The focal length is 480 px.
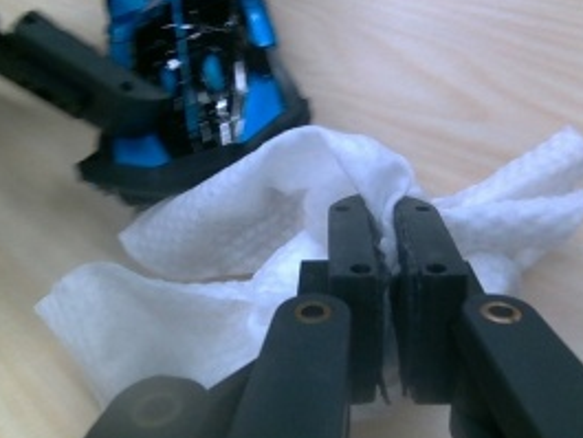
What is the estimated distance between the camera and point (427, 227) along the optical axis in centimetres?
8.0

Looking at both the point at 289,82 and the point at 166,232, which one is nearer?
the point at 166,232

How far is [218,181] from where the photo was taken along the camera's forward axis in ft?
0.38

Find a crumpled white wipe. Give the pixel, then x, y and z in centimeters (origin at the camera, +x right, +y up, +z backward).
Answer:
(227, 236), at (-1.5, -0.4, -11.5)

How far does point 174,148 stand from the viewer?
0.15 m

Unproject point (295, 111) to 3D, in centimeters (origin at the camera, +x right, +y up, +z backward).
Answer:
(0.2, 3.1, -13.6)

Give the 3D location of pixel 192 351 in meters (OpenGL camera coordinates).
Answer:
(-0.020, -0.027, -0.099)

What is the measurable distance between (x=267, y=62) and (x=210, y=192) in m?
0.06

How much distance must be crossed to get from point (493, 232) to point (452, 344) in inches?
1.47

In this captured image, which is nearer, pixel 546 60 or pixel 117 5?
pixel 546 60

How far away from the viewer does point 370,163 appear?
0.293 feet

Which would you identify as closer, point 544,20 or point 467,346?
point 467,346

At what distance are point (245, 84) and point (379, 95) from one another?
5.4 centimetres

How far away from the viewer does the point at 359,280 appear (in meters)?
0.07

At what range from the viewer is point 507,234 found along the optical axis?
0.10 meters

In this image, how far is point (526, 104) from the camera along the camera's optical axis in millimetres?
162

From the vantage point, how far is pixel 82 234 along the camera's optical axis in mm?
170

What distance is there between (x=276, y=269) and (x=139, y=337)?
3.1cm
